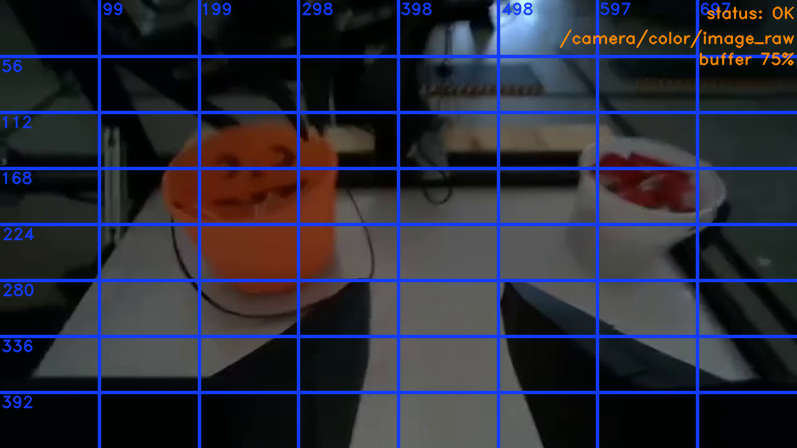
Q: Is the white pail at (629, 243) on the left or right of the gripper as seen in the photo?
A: Right
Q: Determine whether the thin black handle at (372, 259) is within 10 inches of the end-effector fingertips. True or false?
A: False
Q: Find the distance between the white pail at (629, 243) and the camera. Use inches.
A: Roughly 17.3 inches
